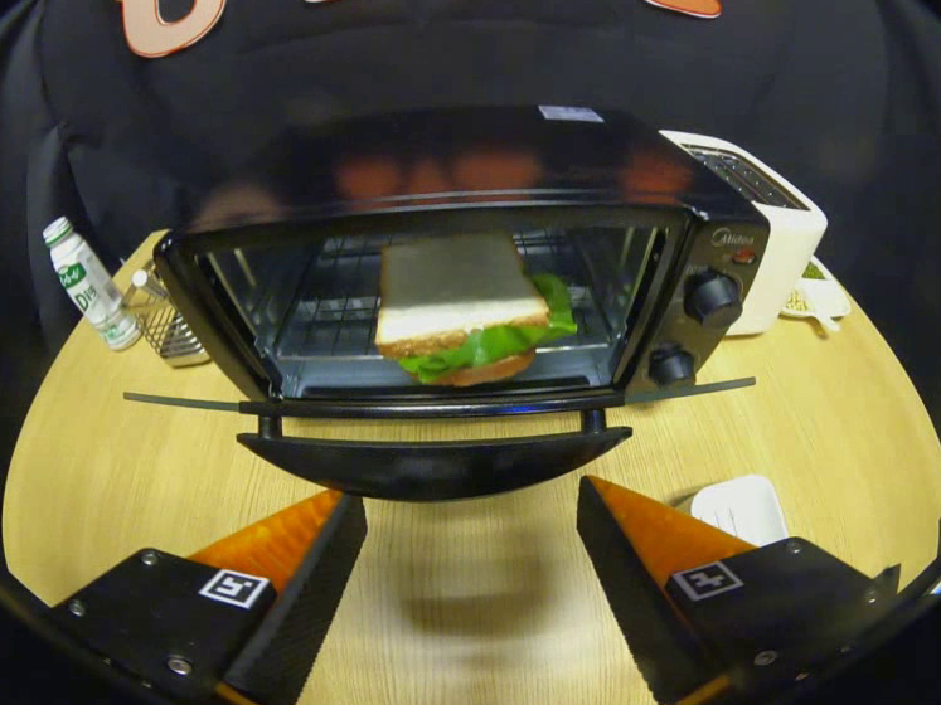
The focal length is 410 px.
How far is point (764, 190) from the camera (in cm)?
29.4
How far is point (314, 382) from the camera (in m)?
0.281
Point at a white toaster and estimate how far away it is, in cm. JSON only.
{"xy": [796, 219], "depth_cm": 23.4}
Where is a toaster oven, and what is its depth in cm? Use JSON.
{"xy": [567, 178], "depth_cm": 18.3}
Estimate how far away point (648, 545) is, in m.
0.091
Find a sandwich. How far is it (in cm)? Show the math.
Pixel: (471, 314)
Edge pixels: (378, 319), (568, 299)
Size in the image = sqrt((568 - 378)**2 + (319 - 299)**2) = 191 px
Physical size ~ 11.4 cm
Distance from the camera = focal length * physical size / size in the image = 410 * 11.4 / 191 = 24.5 cm
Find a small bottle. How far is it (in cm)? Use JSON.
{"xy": [114, 329], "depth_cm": 34.4}
